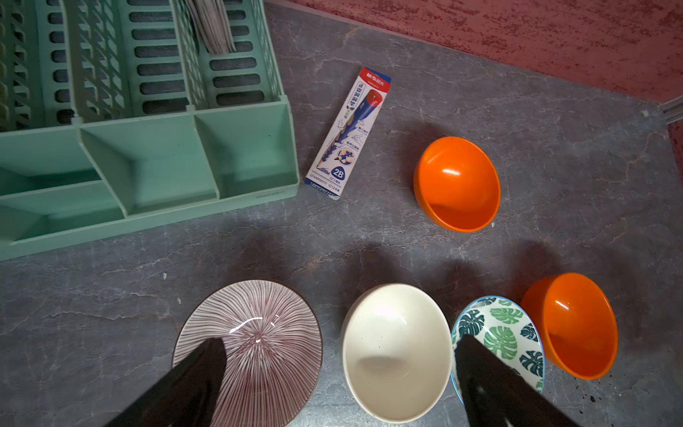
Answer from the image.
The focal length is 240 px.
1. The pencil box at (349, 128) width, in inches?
1.9 in
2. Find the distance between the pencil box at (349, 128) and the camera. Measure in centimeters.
31.6 cm
